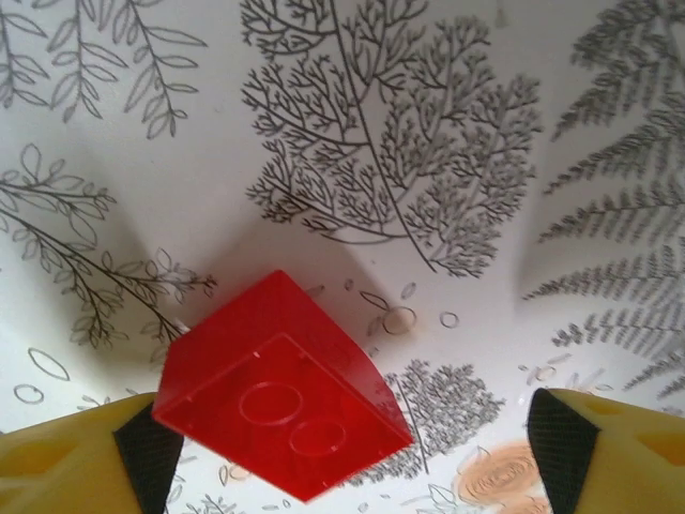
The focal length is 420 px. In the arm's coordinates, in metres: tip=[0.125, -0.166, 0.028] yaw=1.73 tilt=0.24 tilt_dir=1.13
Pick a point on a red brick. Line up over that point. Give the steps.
Red brick: pixel (280, 402)
Where the gripper would land: (354, 410)
Gap right in the image ≈ -0.015 m
Gap up in the image ≈ 0.012 m
Image right, in the arm's axes = (cos(yaw), sin(yaw)) = (cos(1.73), sin(1.73)) = (-0.159, 0.987)
Image up, in the arm's axes = (-sin(yaw), cos(yaw)) = (-0.987, -0.159)
Move = gap right * image right + gap up * image up = -0.015 * (-0.159, 0.987) + 0.012 * (-0.987, -0.159) = (-0.009, -0.017) m
Goal = tip + move = (0.125, -0.166) + (-0.009, -0.017) = (0.116, -0.183) m
Distance to move = sqrt((-0.009)^2 + (-0.017)^2) = 0.019 m
Lined up to begin with (within 0.02 m)? 0.019 < 0.02, so yes
